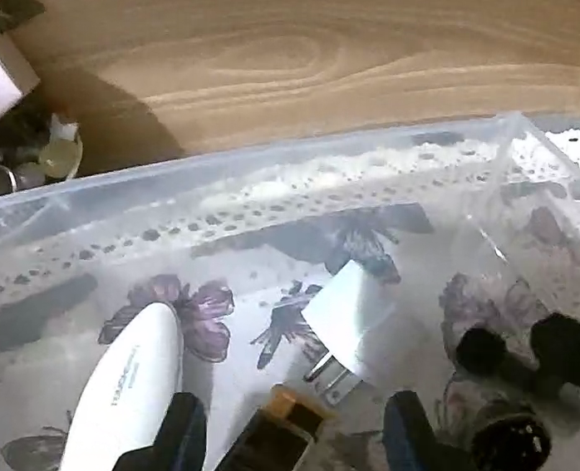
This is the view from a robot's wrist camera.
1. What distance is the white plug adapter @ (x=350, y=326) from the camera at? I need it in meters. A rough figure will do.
0.17 meters
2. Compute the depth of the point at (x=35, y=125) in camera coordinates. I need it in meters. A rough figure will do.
0.22 meters
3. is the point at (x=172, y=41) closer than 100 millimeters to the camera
no
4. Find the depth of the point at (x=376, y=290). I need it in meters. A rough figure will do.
0.17 meters
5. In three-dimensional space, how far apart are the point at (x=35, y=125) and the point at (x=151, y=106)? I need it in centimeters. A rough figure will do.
8 centimeters
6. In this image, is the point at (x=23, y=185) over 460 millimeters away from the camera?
no
